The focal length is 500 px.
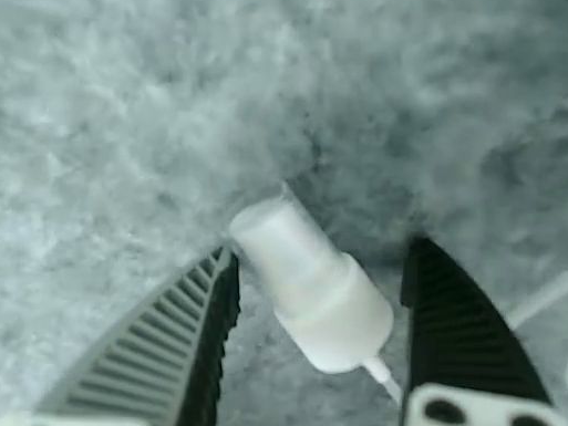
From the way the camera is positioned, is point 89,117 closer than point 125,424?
No

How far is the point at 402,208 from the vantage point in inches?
4.70

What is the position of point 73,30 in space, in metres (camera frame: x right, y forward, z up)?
(-0.043, 0.103, 0.037)

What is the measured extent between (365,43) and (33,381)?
141 mm

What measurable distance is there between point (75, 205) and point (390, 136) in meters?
0.078

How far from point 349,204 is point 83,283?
76mm

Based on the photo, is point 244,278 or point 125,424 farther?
point 244,278

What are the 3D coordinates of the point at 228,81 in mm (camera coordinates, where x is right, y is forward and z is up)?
(-12, 106, 28)

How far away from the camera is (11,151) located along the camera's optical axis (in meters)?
0.118

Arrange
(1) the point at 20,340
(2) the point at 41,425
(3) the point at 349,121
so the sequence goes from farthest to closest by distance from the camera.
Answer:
(1) the point at 20,340 > (3) the point at 349,121 > (2) the point at 41,425

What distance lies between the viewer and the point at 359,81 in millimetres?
104

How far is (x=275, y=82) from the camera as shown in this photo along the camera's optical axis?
0.106 m

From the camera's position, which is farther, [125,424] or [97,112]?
[97,112]

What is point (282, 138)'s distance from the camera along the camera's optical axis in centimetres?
11.2

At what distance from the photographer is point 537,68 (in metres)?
0.100

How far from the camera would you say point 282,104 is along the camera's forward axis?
10.8 cm

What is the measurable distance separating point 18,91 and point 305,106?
0.063 meters

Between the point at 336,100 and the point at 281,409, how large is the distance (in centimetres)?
9.9

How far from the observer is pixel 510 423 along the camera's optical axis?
0.076 meters

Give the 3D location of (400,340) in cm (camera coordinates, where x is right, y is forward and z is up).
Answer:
(3.2, 13.9, -3.5)

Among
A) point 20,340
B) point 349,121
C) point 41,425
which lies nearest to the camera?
point 41,425

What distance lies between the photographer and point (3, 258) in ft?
0.446

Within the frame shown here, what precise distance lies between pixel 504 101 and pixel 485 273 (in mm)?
45
